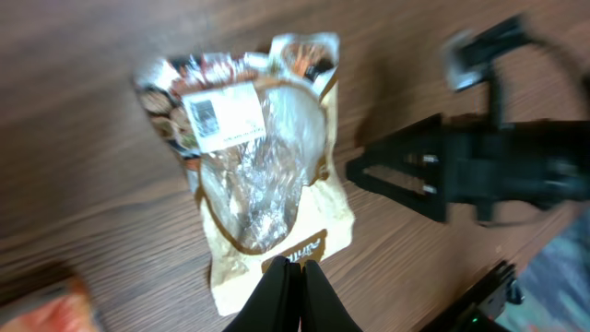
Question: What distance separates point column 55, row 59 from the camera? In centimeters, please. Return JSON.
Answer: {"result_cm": 17.9}

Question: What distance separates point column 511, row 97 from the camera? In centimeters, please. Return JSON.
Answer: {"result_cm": 43.5}

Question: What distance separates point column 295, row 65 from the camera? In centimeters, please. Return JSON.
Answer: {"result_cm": 23.0}

